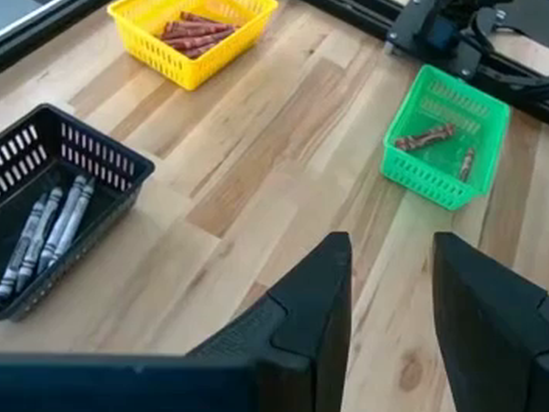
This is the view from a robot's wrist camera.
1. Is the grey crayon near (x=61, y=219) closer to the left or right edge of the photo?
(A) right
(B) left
B
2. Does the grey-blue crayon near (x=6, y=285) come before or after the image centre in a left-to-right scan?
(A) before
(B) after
A
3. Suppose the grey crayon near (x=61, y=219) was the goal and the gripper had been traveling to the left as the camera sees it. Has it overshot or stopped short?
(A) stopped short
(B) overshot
A
